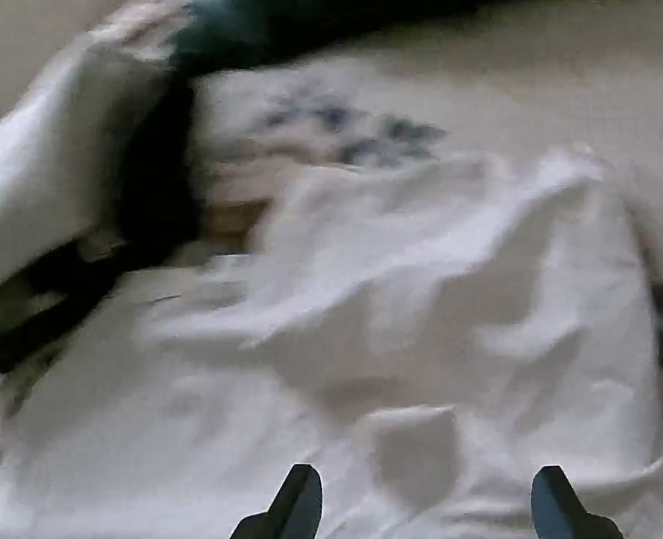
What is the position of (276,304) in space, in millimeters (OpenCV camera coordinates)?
(-35, 22, 287)

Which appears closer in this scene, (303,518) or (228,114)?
(303,518)

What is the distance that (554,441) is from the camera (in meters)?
0.171

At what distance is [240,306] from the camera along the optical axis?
301 millimetres

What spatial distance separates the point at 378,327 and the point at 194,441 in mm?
137

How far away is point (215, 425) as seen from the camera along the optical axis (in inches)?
10.25

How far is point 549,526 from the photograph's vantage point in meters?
0.080

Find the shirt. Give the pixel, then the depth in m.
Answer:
[355,433], 0.219 m

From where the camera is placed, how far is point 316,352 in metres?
0.255

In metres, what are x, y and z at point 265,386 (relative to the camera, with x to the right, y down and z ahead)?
(-0.040, 0.067, 0.259)

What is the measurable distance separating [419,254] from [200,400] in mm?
165

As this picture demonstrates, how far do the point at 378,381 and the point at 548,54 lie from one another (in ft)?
1.079

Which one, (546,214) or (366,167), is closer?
(546,214)

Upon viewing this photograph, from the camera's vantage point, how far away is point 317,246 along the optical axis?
301 mm

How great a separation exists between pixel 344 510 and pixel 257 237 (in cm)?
20.3

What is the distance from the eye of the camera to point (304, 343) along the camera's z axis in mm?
262

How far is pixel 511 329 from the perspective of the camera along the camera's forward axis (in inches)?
8.18

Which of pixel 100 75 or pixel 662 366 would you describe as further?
pixel 100 75
